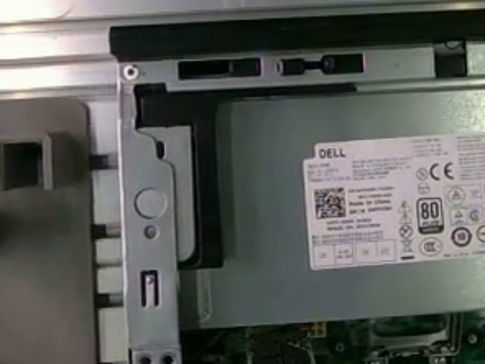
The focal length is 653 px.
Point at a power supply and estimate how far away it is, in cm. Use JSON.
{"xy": [406, 205], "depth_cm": 22.0}
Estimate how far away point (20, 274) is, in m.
0.37
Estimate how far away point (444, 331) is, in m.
0.35
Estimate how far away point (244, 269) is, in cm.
21.8
